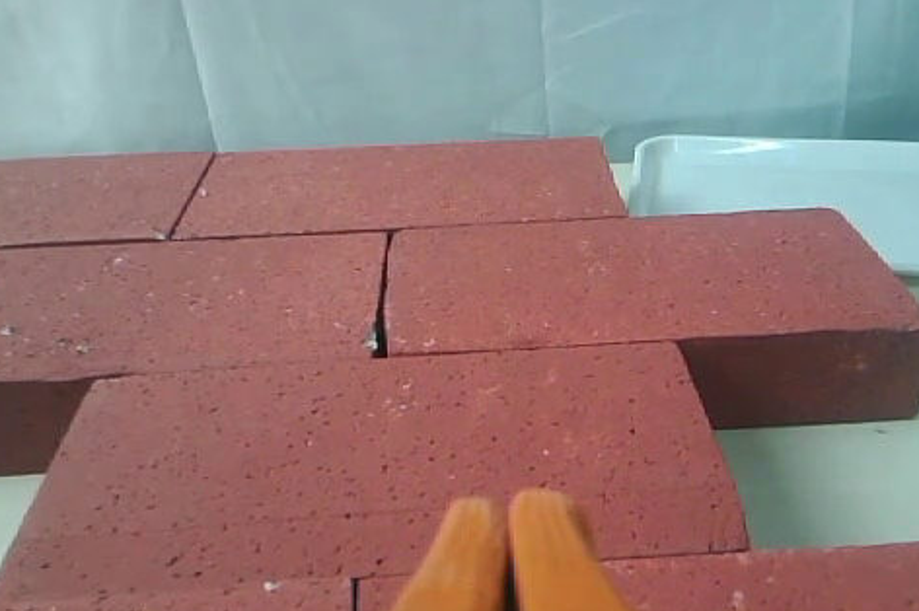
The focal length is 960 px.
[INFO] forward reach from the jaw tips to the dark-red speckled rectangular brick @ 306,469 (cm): 19.6
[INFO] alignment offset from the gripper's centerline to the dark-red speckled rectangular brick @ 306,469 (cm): left by 7.1, then down by 9.7
